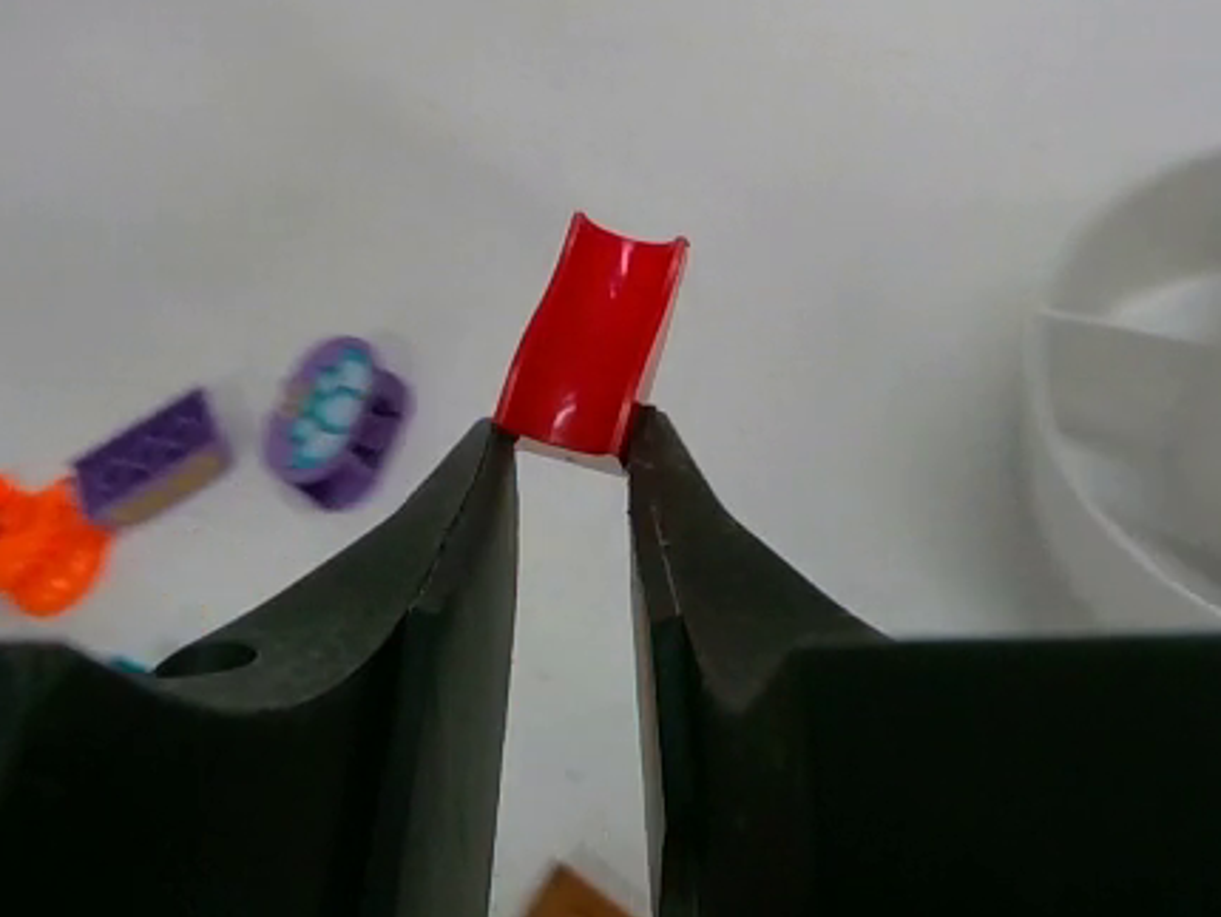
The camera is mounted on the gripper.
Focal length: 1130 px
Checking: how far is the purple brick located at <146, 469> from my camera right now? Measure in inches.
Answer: 17.7 inches
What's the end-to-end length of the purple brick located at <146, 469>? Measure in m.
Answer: 0.064 meters
